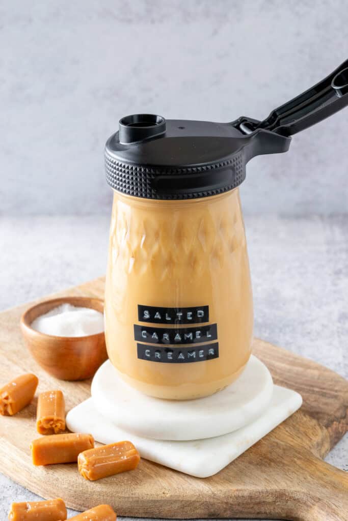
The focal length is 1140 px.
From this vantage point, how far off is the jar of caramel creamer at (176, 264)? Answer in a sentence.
Measured from the camera, the jar of caramel creamer at (176, 264) is 56.0 cm away.
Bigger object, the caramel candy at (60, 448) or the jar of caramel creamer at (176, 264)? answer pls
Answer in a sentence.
For the caramel candy at (60, 448) versus the jar of caramel creamer at (176, 264), the larger object is the jar of caramel creamer.
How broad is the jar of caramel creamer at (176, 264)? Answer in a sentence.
For the jar of caramel creamer at (176, 264), the width is 7.0 cm.
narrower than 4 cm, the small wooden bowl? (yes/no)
No
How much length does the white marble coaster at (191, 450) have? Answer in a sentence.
The span of the white marble coaster at (191, 450) along its longest direction is 11.8 cm.
